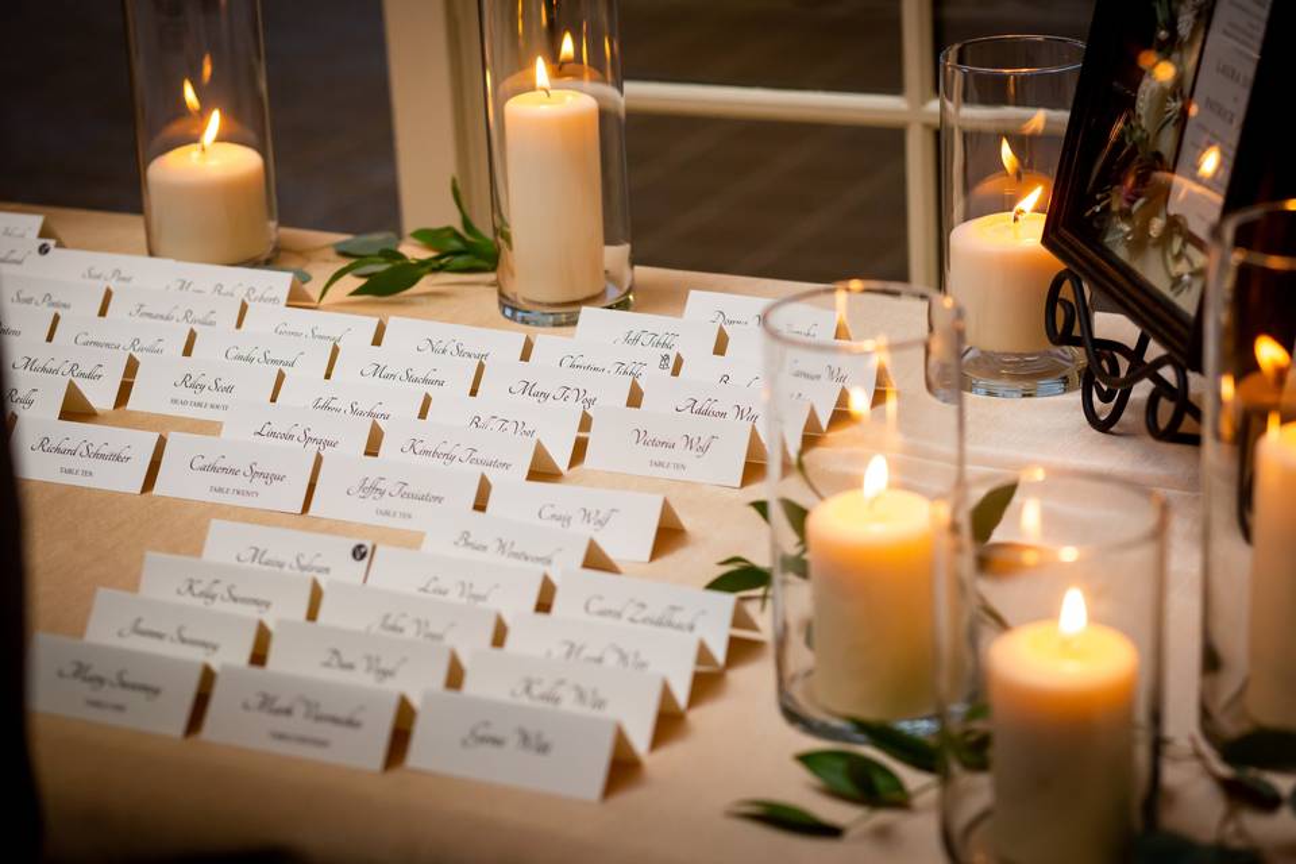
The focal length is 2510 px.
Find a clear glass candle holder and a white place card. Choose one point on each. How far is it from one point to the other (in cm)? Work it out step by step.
Clear glass candle holder: pixel (860, 504), depth ≈ 113.1 cm
White place card: pixel (513, 744), depth ≈ 114.6 cm
Gap in the image plane ≈ 19.2 cm
Depth gap = 114.6 - 113.1 = 1.5 cm
Distance = sqrt(gap in the image plane^2 + depth gap^2) = sqrt(19.2^2 + 1.5^2) = 19.3 cm
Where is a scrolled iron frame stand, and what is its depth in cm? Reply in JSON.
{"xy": [1109, 374], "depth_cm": 145.1}
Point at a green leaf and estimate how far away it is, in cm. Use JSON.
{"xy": [786, 818], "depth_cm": 109.5}
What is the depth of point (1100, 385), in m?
1.474
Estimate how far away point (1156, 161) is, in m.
1.396
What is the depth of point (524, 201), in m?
1.656
